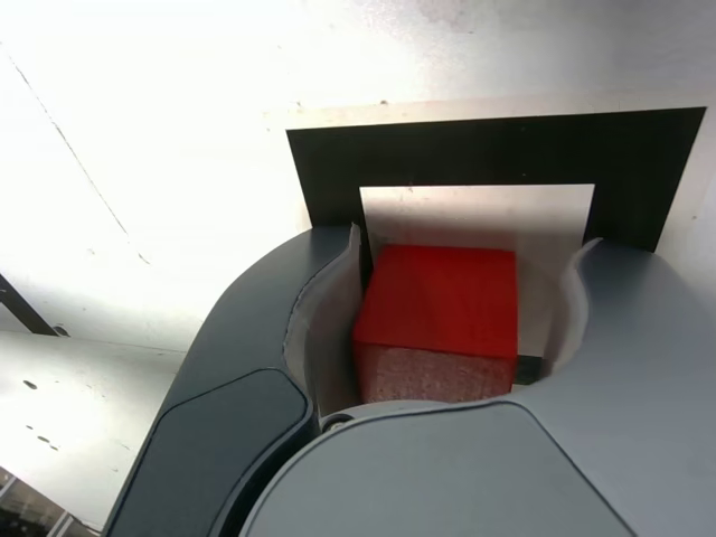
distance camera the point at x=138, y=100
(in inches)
about 4.9 in

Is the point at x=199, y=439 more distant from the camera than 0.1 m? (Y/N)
N

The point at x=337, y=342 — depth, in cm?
about 10.9 cm

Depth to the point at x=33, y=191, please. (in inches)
about 6.5 in

